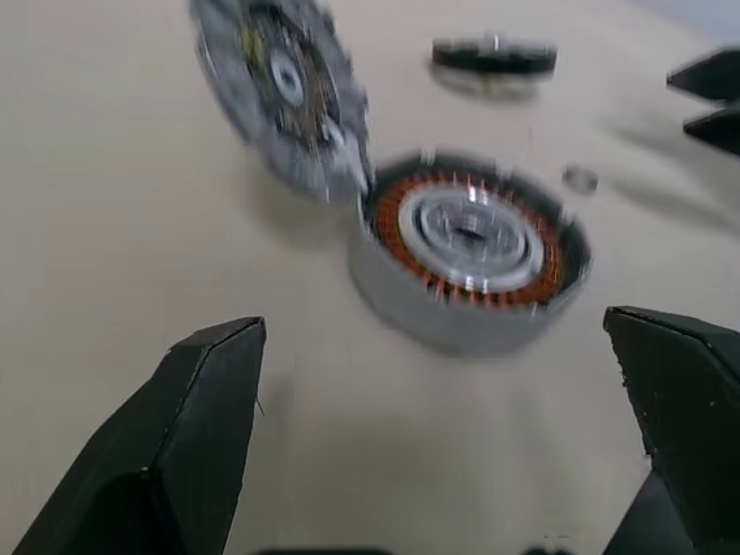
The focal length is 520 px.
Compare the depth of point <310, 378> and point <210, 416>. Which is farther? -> Point <310, 378>
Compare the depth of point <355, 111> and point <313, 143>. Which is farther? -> Point <355, 111>
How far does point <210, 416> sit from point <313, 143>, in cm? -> 9.6 cm
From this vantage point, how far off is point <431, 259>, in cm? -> 15.4 cm
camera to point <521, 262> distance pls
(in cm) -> 16.3 cm
